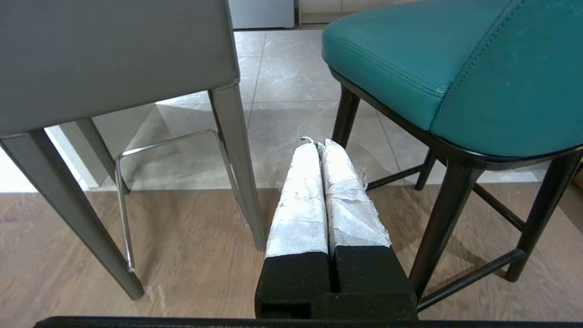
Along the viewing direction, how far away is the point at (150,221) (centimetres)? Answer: 96.4
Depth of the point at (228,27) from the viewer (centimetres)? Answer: 45.9
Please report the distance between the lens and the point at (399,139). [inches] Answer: 49.5
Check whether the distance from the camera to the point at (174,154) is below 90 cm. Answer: No
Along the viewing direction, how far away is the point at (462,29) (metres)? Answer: 0.433
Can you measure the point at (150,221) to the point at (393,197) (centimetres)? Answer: 81.9
